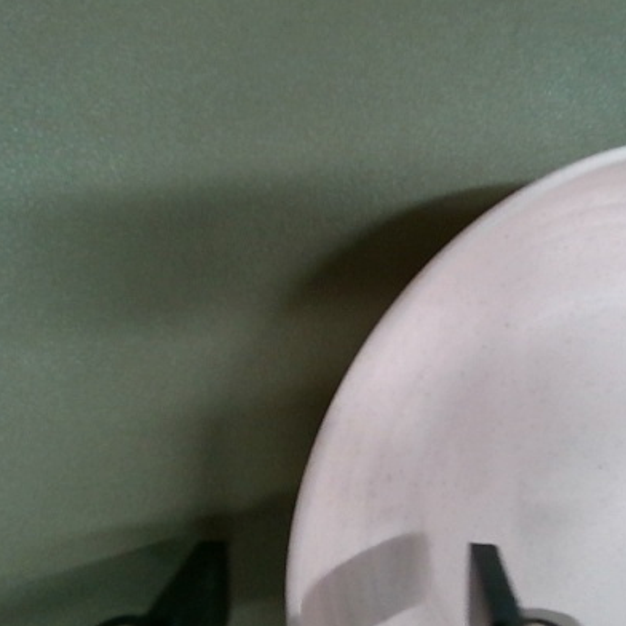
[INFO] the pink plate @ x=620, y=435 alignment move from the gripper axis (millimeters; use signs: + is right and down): (+80, -39)
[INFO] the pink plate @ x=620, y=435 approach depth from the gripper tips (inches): 0.9
